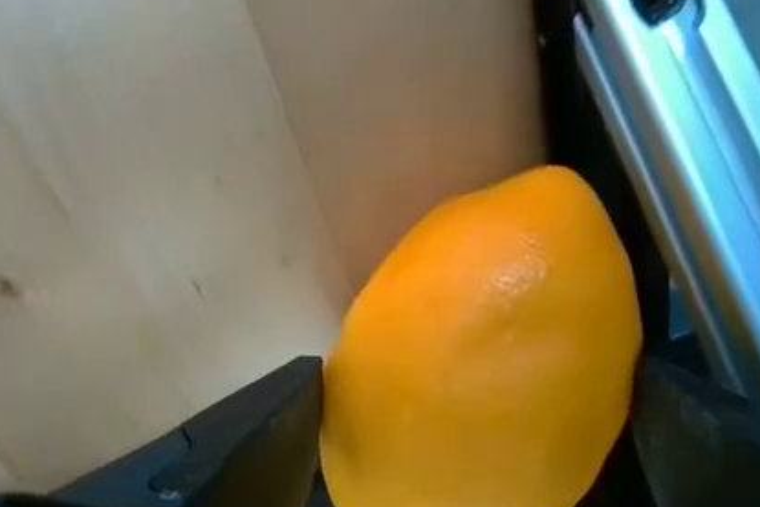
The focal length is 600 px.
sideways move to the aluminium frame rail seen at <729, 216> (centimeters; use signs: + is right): 3.9
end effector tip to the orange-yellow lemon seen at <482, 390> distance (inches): 0.6
